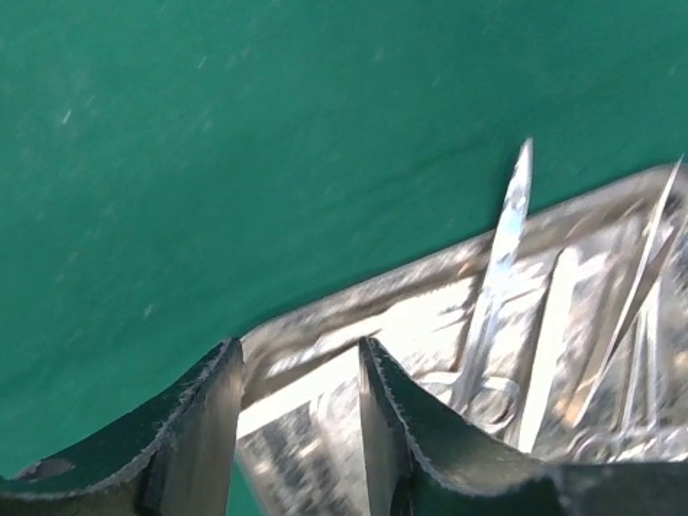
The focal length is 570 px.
(1) Please report the distance between the lens and point x=65, y=445. In inches, please.
Solution: 9.6 in.
(2) depth from camera for point x=271, y=399
In inches, please.
Solution: 10.1 in.
(3) Which is at a greater distance from the camera, point x=627, y=131 or point x=128, y=445?
Solution: Point x=627, y=131.
(4) Using depth, how far is point x=65, y=445 from point x=512, y=171? In inches, please.
Solution: 9.0 in.
